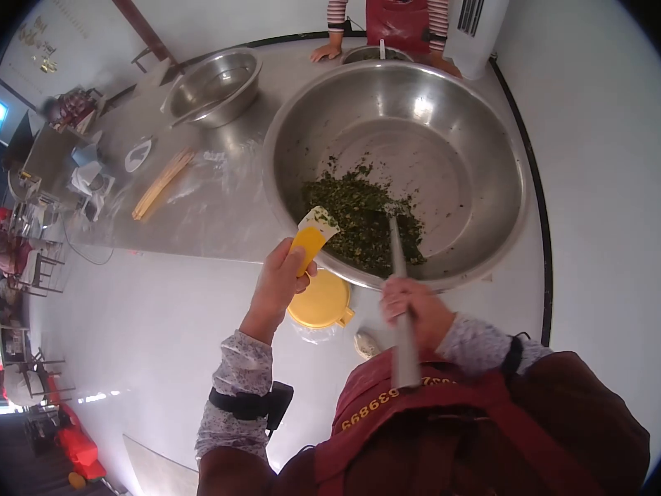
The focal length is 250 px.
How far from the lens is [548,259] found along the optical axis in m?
0.94

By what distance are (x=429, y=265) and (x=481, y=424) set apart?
0.48m

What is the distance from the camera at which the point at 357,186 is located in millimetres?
682

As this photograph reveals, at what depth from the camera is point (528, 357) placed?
0.22m

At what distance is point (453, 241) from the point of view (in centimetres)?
61.5

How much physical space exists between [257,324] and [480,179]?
25.43 inches

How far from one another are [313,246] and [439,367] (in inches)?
12.17

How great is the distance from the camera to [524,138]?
109.7 cm

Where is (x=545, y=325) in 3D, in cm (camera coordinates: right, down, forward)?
(107.2, 37.1, 87.2)

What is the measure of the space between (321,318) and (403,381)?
0.71 metres

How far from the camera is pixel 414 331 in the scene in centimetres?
30.1

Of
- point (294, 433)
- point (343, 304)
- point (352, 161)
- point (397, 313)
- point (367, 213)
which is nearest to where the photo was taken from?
point (397, 313)

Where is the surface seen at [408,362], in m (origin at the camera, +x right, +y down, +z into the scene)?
(0.086, 0.123, 0.246)

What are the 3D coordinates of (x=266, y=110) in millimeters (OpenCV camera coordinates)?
(-247, -534, 855)

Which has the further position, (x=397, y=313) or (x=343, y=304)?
(x=343, y=304)

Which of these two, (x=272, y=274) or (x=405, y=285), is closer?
(x=272, y=274)

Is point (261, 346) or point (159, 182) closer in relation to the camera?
point (261, 346)

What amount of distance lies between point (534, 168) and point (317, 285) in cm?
135.6

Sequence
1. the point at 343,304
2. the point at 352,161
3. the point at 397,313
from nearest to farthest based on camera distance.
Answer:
the point at 397,313
the point at 352,161
the point at 343,304

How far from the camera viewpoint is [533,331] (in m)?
0.90

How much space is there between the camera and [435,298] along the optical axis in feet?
0.99

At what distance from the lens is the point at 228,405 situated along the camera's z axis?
9.56 inches

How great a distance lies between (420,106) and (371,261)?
521mm
